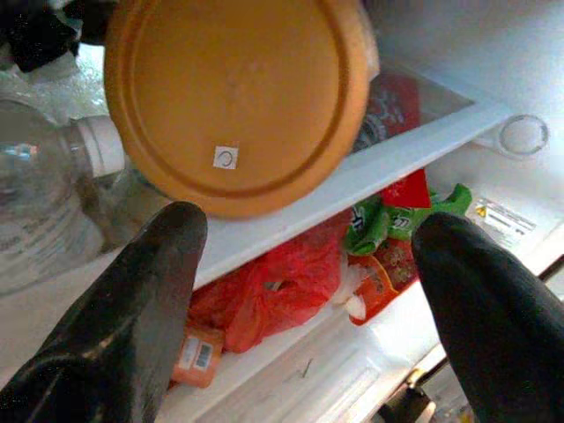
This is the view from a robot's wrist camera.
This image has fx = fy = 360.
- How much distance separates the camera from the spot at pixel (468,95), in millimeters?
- 412mm
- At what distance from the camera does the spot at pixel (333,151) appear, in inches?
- 6.6in
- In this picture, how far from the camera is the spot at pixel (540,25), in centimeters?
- 36.3cm
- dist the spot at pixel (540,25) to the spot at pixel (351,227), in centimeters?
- 28.0cm
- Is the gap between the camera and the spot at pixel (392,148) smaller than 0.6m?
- Yes
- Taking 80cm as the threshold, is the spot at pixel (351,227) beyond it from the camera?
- No
